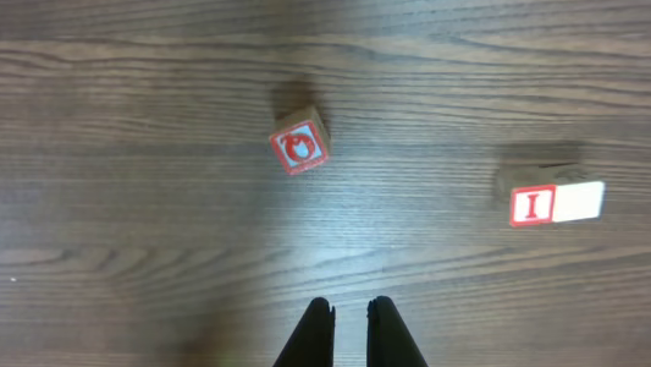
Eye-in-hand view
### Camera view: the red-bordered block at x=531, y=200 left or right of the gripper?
Right

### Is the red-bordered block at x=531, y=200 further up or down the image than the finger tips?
Up

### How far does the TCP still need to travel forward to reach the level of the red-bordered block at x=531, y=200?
16.4 centimeters

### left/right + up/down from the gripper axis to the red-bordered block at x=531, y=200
12.7 centimeters to the right; 5.9 centimeters down

